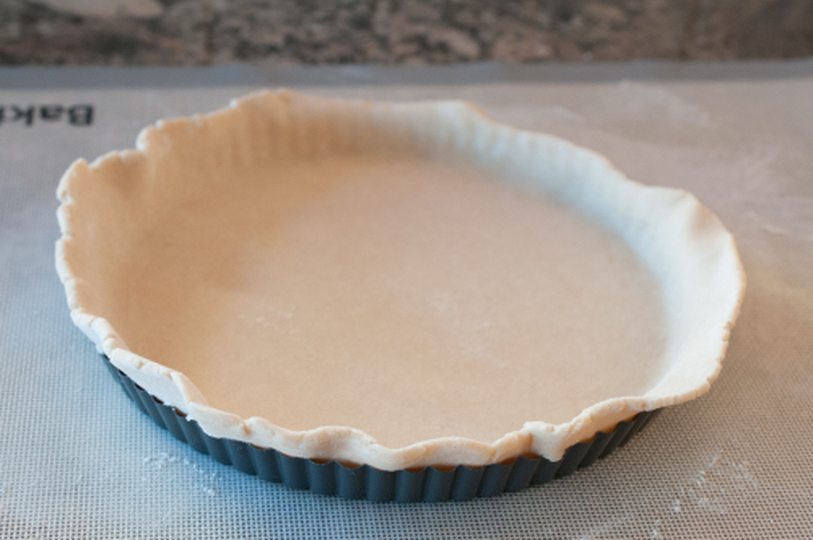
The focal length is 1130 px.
The camera's distance to the pie crust dough at pixel column 394, row 282 comes out to 44.4 centimeters.
The distance separating the pie crust dough at pixel column 394, row 282 and point column 545, row 298 is roughly 5.9 centimeters.
From the viewpoint of this photo, point column 98, row 127 is 53.3 centimeters away.
